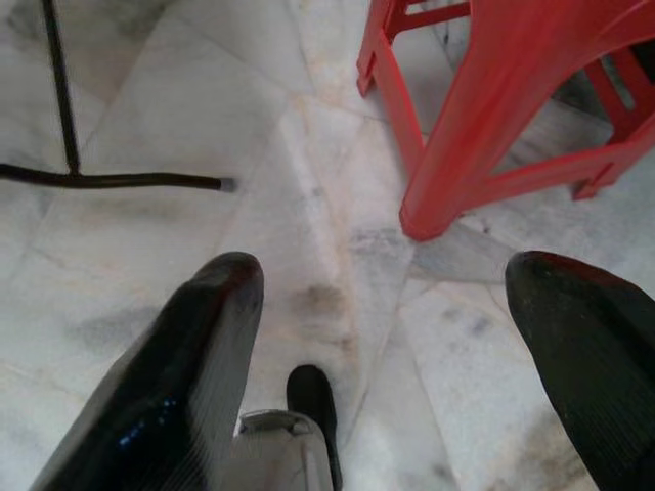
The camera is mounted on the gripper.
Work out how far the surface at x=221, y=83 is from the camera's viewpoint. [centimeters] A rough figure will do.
81 cm.

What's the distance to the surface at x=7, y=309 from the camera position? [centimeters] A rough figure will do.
71 cm.

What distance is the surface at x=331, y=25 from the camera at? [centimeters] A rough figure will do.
82 cm.

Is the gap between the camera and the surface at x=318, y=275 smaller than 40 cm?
No.

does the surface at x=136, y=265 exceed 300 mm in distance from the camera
Yes.

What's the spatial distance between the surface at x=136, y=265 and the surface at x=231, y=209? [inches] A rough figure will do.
8 in.

